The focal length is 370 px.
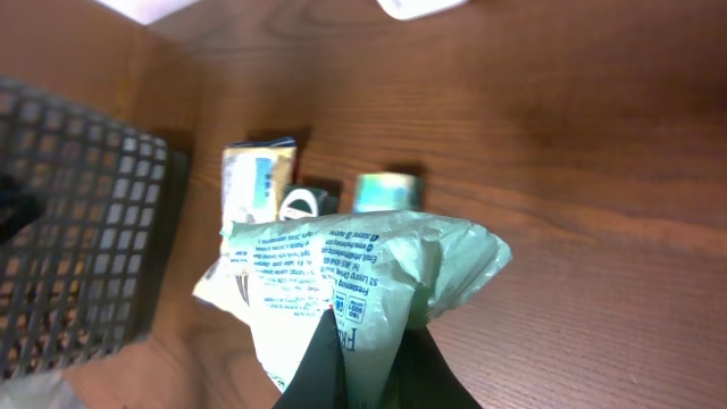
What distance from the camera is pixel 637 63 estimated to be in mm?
248

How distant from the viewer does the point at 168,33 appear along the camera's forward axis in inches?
29.47

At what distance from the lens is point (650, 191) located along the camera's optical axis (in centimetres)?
23.2

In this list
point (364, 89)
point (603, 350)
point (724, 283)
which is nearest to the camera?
point (724, 283)

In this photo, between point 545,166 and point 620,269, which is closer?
point 620,269

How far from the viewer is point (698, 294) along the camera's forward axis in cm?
21.1

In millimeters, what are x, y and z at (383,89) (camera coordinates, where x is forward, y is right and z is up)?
(378, 24, 117)

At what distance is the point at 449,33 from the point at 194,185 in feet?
1.431

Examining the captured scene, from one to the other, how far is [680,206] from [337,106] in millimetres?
312

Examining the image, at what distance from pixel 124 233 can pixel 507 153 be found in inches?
20.28

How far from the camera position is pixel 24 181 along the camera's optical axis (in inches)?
16.53

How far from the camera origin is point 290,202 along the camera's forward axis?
0.396 meters

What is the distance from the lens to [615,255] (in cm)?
23.7

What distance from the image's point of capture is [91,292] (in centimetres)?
50.1

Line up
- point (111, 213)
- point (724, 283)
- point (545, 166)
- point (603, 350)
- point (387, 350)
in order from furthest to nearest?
point (111, 213), point (545, 166), point (603, 350), point (724, 283), point (387, 350)

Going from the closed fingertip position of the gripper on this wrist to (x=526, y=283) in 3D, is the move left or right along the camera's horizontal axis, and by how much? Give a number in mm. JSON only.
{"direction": "right", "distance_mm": 121}

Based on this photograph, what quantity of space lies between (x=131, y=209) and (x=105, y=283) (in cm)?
10.8

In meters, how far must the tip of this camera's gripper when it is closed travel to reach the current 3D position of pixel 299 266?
0.028

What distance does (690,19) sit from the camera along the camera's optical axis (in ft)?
0.772

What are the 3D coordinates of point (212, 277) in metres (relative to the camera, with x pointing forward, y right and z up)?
(0.434, -0.174, -0.088)

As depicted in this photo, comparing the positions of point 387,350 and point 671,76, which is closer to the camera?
point 387,350

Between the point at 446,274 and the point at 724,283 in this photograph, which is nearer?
the point at 446,274

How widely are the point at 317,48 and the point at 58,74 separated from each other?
65.0 centimetres

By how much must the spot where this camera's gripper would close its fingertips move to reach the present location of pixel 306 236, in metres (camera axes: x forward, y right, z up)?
(0.015, -0.016, 0.025)

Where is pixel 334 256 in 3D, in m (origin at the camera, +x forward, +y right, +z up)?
(0.096, -0.007, -0.014)

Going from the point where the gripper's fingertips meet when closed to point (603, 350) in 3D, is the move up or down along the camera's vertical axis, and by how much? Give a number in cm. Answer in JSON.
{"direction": "down", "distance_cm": 5.9}

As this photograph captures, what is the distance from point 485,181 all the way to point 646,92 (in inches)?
4.67
